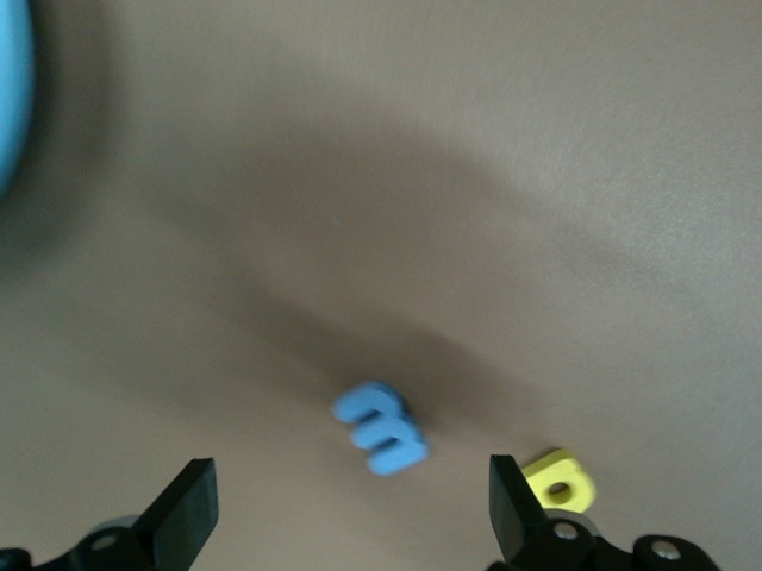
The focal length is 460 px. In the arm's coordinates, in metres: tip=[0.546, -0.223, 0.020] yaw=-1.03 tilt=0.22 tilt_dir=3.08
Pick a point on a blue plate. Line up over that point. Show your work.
Blue plate: pixel (19, 106)
Going straight down, the gripper lands at: (366, 427)
Gap right in the image ≈ -0.114 m
Gap up in the image ≈ 0.125 m
Image right, in the arm's axes = (cos(yaw), sin(yaw)) = (cos(-1.03), sin(-1.03)) = (0.515, -0.857)
Image up, in the arm's axes = (-sin(yaw), cos(yaw)) = (0.857, 0.515)
Move = gap right × image right + gap up × image up = -0.114 × (0.515, -0.857) + 0.125 × (0.857, 0.515) = (0.048, 0.162) m
New position = tip + move = (0.546, -0.223) + (0.048, 0.162) = (0.594, -0.061) m
Length of the move = √(0.048² + 0.162²) = 0.169 m
Lined up to begin with (within 0.02 m)? 0.169 ≥ 0.02, so no
